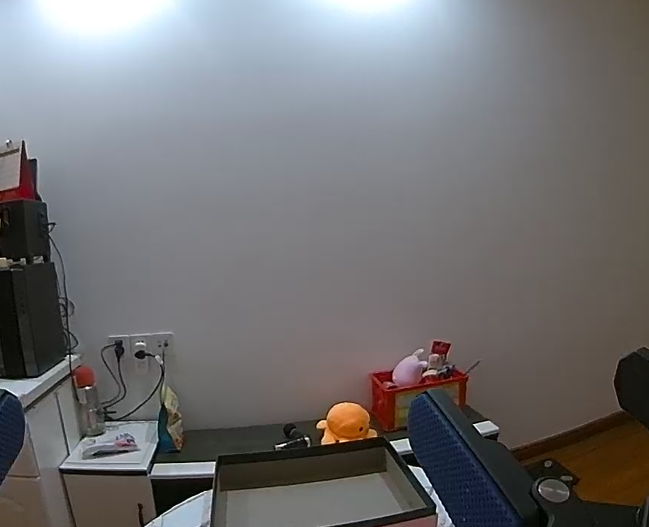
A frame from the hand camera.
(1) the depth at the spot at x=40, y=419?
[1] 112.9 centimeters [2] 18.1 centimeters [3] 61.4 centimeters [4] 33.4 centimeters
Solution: [1] 112.9 centimeters
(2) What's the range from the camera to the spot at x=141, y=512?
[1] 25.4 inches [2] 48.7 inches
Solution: [2] 48.7 inches
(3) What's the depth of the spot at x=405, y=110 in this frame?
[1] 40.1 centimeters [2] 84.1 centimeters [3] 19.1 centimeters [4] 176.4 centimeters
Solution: [4] 176.4 centimeters
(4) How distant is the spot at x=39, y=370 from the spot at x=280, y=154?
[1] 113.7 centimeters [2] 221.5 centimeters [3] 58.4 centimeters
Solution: [1] 113.7 centimeters
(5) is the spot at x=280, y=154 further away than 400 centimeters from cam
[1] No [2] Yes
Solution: [1] No
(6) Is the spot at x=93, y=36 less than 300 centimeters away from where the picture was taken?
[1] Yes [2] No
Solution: [1] Yes
